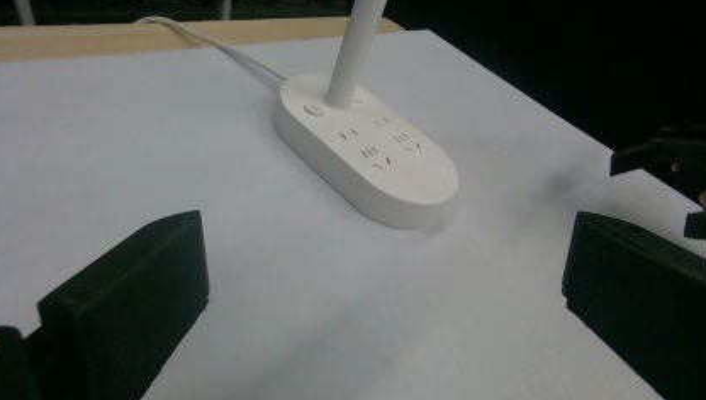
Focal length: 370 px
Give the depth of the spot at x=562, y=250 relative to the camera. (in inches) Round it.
Measured from the camera, the spot at x=562, y=250 is 13 inches away.

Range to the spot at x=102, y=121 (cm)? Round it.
The spot at x=102, y=121 has a depth from the camera of 27 centimeters.

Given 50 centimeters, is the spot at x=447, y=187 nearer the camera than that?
Yes.

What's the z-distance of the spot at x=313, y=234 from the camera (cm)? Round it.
From where the picture was taken, the spot at x=313, y=234 is about 26 centimeters away.

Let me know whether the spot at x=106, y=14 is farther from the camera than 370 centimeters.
No.

